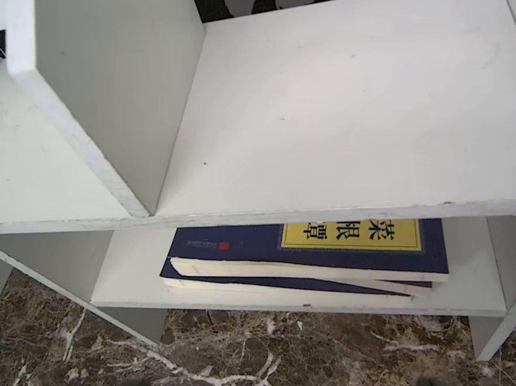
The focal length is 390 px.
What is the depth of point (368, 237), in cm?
26.2
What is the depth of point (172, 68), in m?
0.22
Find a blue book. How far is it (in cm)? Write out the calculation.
Position in the image: (372, 249)
Endpoints: (169, 258), (446, 256)
Apparent size = √((446 - 169)² + (258 - 256)²) = 277 px
Actual size ≈ 18.4 cm
Depth = focal length · actual size / apparent size = 390 · 18.4 / 277 = 25.9 cm
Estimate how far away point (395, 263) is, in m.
0.25
